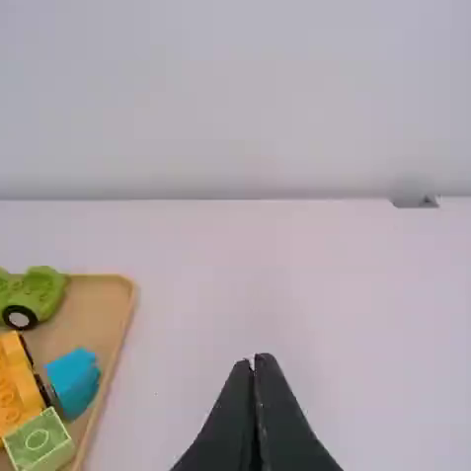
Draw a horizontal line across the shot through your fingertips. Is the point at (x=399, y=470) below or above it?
below
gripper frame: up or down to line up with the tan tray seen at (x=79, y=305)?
down
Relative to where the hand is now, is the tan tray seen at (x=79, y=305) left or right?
left
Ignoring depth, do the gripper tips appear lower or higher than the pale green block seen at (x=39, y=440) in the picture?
higher
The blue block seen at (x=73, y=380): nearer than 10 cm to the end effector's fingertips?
nope
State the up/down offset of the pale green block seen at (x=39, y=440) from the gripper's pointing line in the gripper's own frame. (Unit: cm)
15.0 cm down
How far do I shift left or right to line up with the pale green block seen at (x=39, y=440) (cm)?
13.7 cm left
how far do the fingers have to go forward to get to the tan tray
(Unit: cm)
23.6 cm
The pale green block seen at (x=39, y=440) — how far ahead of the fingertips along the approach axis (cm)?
9.1 cm
